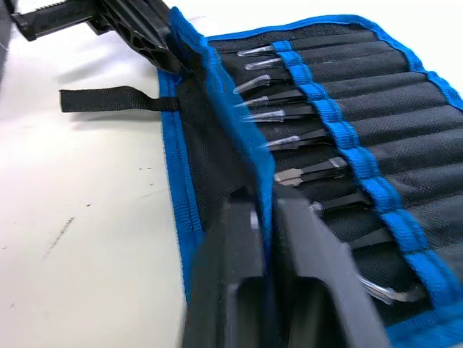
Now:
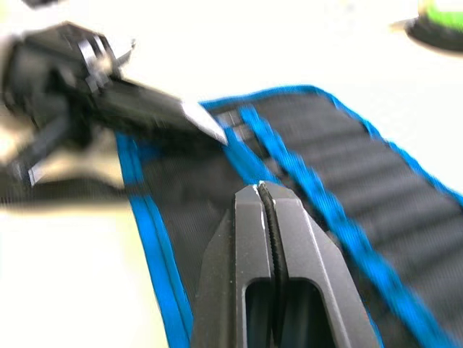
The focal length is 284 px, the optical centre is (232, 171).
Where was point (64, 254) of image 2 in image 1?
[108, 139]
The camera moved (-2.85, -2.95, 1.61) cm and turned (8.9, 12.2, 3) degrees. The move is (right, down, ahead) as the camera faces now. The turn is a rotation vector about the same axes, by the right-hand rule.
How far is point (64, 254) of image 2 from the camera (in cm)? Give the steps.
In image 1: (108, 139)
Lens distortion: small
Corrected for the turn = (108, 139) rotated by (-8.9, -12.2, -3) degrees = (27, 191)
Shift in y = 191 - 254 = -63 px
Pixels from centre = 191 - 171 = 20 px
Depth = (focal length * move down - pixels from centre * move ahead) / shift = (284 * (-2.95) - 20 * 1.61) / (-63) = (-837.8 - 32.2) / (-63) = -870 / (-63) = 13.8 cm
